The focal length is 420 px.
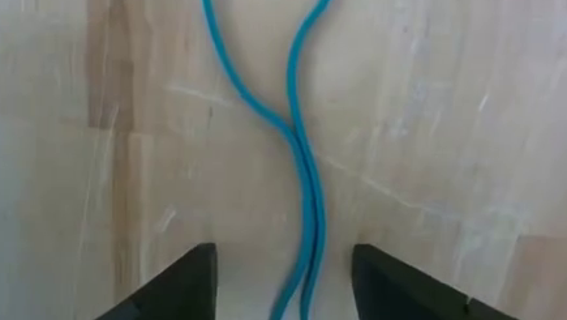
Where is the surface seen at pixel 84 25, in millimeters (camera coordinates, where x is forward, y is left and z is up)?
(78, 38, 25)

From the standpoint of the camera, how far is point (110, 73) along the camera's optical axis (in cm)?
8.1

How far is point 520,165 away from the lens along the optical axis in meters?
0.094

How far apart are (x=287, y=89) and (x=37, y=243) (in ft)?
0.208

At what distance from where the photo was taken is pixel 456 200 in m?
0.095

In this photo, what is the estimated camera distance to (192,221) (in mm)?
90

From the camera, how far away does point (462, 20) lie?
0.086m

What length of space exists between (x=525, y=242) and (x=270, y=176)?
0.060 meters

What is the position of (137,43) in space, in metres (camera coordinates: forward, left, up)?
(0.080, 0.028, 0.022)

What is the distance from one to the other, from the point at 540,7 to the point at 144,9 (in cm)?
7.6

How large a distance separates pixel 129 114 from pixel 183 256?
0.033 meters

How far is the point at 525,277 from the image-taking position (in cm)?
10.1

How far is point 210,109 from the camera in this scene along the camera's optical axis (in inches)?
3.33

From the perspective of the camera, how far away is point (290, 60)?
0.276 feet

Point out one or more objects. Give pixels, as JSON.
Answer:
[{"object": "thin blue rubber band", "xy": [309, 197]}]
